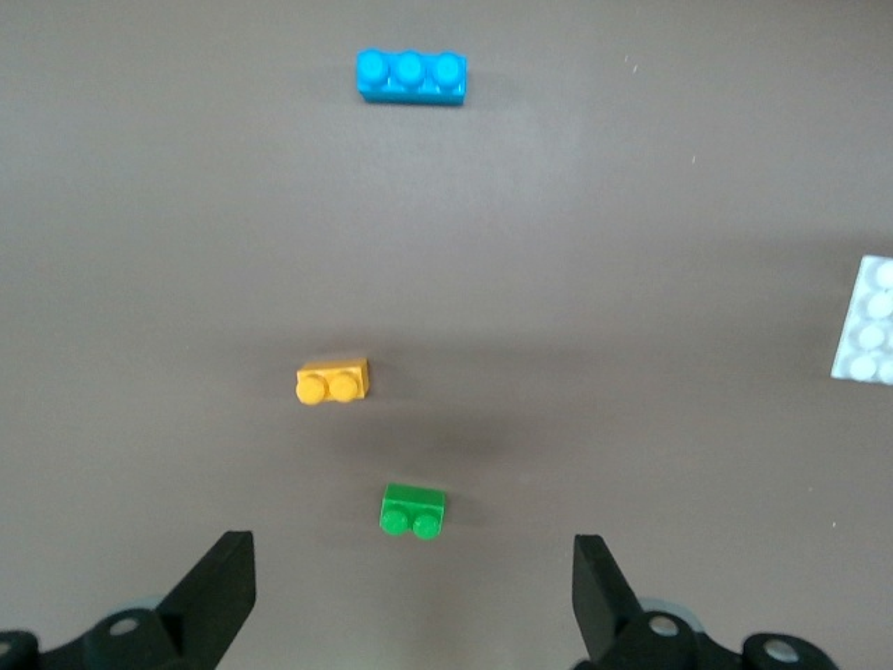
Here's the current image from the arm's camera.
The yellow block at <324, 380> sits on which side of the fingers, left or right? left
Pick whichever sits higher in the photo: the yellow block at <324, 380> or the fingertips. the yellow block at <324, 380>
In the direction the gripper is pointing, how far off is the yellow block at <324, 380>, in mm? 351
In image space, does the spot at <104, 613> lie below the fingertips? yes
